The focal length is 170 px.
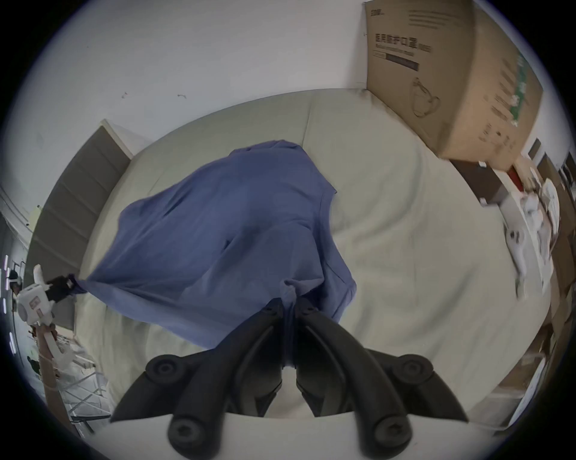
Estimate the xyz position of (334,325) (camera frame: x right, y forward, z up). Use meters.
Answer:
(0.022, 0.073, -0.047)

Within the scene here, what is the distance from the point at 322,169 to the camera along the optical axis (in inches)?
13.13

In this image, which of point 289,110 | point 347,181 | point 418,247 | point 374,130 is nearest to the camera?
point 418,247

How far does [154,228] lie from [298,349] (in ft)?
1.105

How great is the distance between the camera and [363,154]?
340 millimetres

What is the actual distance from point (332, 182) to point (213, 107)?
2.706 ft

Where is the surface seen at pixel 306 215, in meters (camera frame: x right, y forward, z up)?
(0.026, 0.238, 0.020)

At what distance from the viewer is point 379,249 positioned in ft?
0.777

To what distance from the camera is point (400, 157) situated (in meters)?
0.322

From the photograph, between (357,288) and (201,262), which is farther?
(201,262)

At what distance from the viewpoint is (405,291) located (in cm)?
19.9

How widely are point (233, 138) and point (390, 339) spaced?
0.612 metres

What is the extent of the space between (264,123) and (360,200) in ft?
1.357

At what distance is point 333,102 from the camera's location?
1.675ft

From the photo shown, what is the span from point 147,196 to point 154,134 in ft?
2.222

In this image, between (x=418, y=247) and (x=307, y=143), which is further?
(x=307, y=143)

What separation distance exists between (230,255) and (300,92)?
0.785m

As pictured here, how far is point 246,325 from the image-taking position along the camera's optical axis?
0.076 m

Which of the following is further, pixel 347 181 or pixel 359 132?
pixel 359 132

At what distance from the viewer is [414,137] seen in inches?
14.23

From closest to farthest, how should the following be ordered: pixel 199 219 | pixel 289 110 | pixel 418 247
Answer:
pixel 418 247, pixel 199 219, pixel 289 110

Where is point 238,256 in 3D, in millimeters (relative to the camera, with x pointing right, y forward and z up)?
(-66, 222, -35)

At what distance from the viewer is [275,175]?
271 mm
